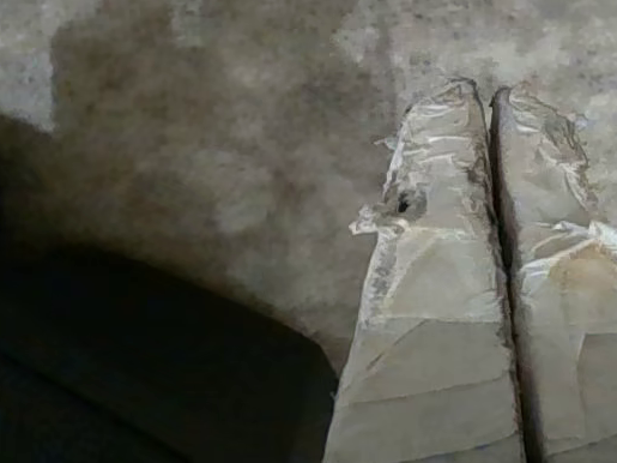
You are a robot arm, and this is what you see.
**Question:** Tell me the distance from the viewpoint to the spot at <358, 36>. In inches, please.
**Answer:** Approximately 16.4 inches.

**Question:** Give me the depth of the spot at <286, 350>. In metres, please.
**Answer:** Around 0.520 metres.

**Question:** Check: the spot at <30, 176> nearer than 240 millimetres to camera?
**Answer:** no

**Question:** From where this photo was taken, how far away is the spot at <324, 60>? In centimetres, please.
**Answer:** Around 42.9 centimetres.

